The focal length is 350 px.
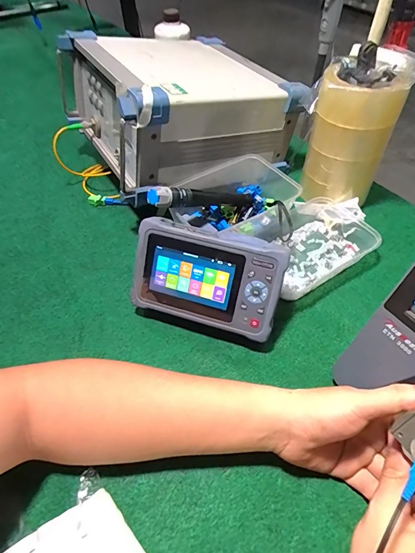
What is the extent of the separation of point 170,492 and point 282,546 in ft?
0.34

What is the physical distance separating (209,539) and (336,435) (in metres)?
0.14

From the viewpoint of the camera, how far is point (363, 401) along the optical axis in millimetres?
276

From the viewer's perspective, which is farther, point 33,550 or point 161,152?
point 161,152

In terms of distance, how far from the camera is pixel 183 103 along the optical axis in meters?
0.42

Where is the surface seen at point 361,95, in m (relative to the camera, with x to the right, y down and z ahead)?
(0.189, -0.222, 0.422)

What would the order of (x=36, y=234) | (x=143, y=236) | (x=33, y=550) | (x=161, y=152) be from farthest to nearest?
(x=36, y=234), (x=161, y=152), (x=143, y=236), (x=33, y=550)

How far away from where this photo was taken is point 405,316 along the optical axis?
286 millimetres

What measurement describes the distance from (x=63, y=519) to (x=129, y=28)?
4.022 ft

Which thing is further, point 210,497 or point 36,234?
point 36,234

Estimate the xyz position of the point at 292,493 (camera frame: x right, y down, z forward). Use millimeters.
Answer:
(77, 197, 314)

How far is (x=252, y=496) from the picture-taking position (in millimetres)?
311

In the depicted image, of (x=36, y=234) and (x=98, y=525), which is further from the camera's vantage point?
(x=36, y=234)

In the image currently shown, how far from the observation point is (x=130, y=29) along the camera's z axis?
105.3 centimetres

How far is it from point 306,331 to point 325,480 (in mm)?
157

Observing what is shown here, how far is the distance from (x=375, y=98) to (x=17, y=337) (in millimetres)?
522

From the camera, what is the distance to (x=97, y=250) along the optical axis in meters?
0.51

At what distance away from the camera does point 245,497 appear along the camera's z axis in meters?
0.31

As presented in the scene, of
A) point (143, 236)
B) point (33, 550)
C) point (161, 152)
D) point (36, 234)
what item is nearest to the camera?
point (33, 550)

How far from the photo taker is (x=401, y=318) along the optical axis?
0.29 m

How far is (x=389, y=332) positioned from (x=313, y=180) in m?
0.31

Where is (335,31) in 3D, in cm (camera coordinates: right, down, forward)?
(52.2, -100.4, 141.0)

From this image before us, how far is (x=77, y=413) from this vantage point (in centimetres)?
27.9
